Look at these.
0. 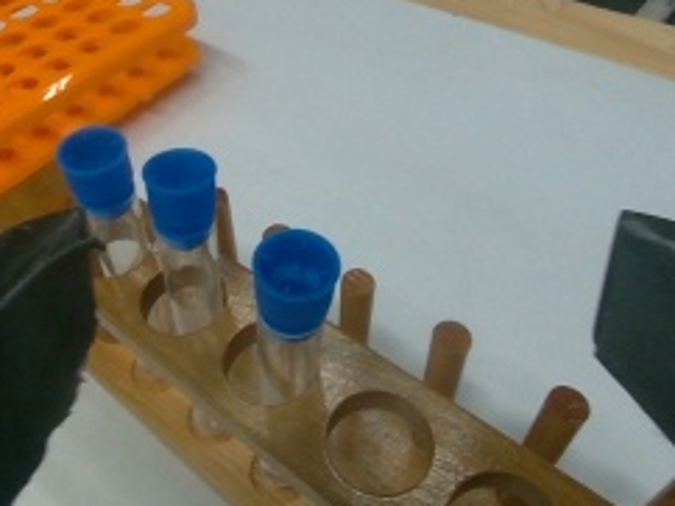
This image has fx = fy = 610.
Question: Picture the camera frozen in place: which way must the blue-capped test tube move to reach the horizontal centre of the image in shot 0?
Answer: right

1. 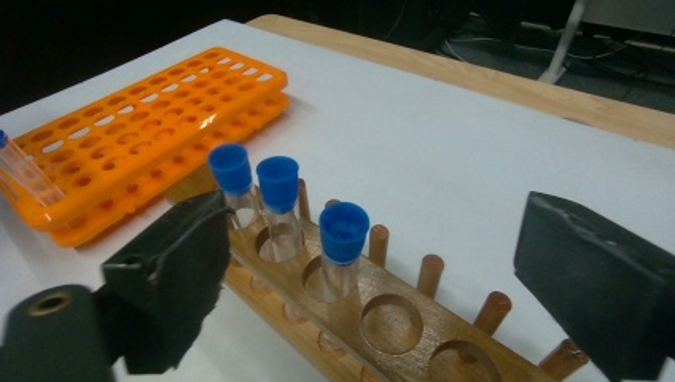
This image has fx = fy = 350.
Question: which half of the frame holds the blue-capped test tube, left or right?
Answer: left

